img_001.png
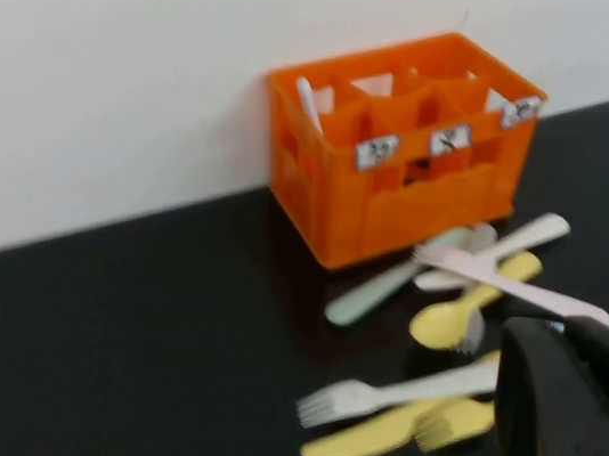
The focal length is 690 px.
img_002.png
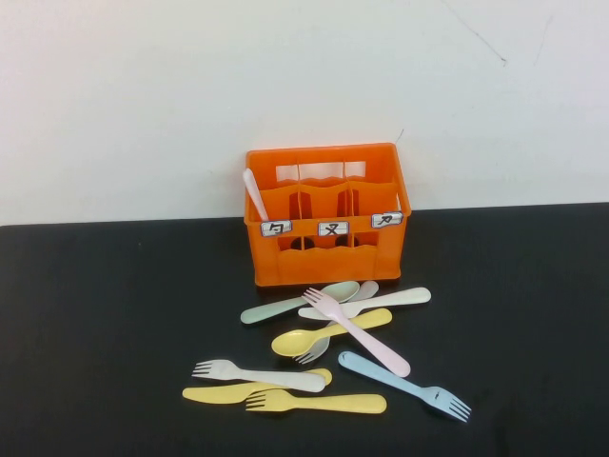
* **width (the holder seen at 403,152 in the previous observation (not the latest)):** 0.234 m
